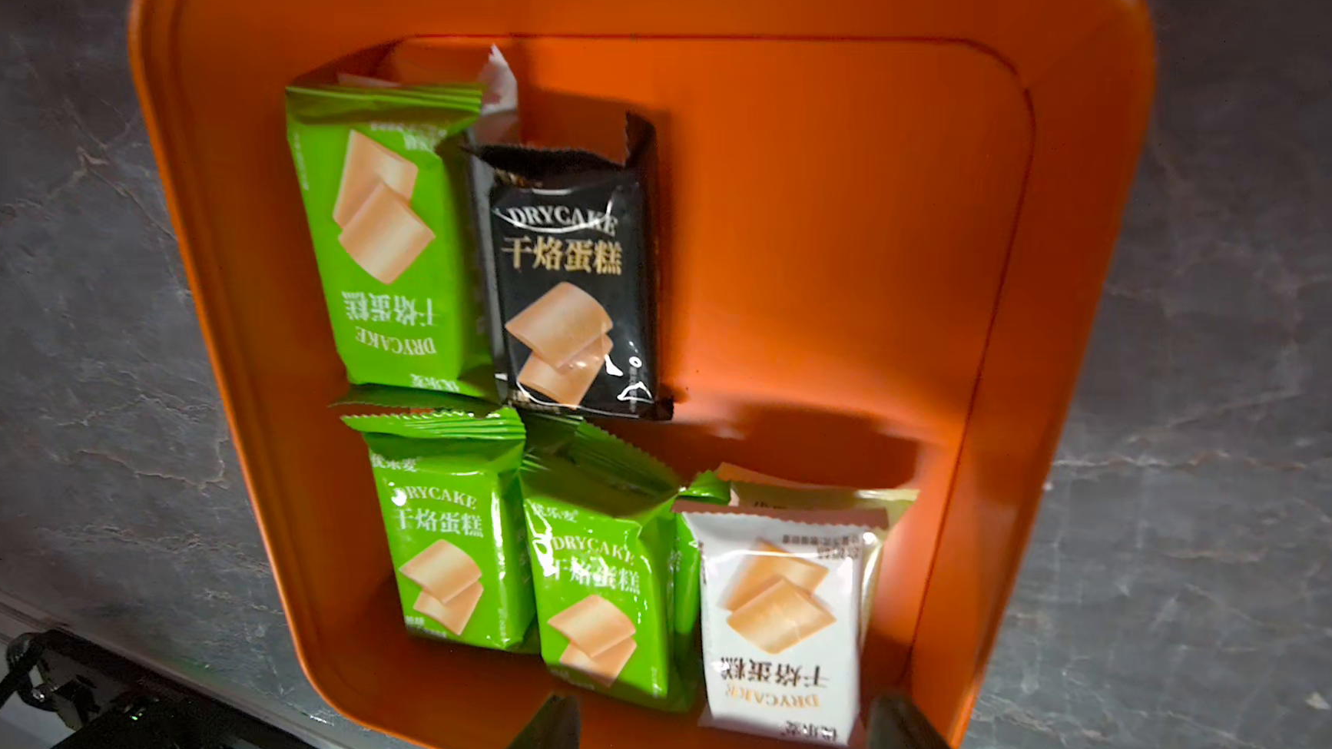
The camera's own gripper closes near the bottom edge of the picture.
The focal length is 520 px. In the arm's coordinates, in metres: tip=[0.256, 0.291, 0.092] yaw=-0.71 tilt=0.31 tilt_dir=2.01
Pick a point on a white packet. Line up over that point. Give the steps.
White packet: at (781, 560)
Going straight down, the gripper lands at: (772, 573)
Gap right in the picture ≈ 0.002 m
Gap up in the picture ≈ 0.004 m
Picture right, in the arm's axes = (cos(yaw), sin(yaw)) = (cos(-0.71), sin(-0.71)) = (0.758, -0.652)
Picture up, in the arm's axes = (-sin(yaw), cos(yaw)) = (0.652, 0.758)
Move = gap right * picture right + gap up * picture up = 0.002 * (0.758, -0.652) + 0.004 * (0.652, 0.758) = (0.004, 0.002) m
Goal = tip + move = (0.256, 0.291) + (0.004, 0.002) = (0.260, 0.293) m
Distance to move = sqrt(0.004^2 + 0.002^2) = 0.004 m
Lined up to begin with (within 0.02 m)? 0.004 < 0.02, so yes
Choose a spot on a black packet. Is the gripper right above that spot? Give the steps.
Black packet: at (561, 201)
Going straight down, the gripper lands at: (772, 573)
Gap right in the picture ≈ -0.059 m
Gap up in the picture ≈ 0.087 m
Picture right, in the arm's axes = (cos(yaw), sin(yaw)) = (cos(-0.71), sin(-0.71)) = (0.758, -0.652)
Picture up, in the arm's axes = (-sin(yaw), cos(yaw)) = (0.652, 0.758)
Move = gap right * picture right + gap up * picture up = -0.059 * (0.758, -0.652) + 0.087 * (0.652, 0.758) = (0.012, 0.104) m
Goal = tip + move = (0.256, 0.291) + (0.012, 0.104) = (0.268, 0.395) m
Distance to move = sqrt(0.012^2 + 0.104^2) = 0.105 m
Lined up (within 0.02 m)? 0.105 >= 0.02, so no
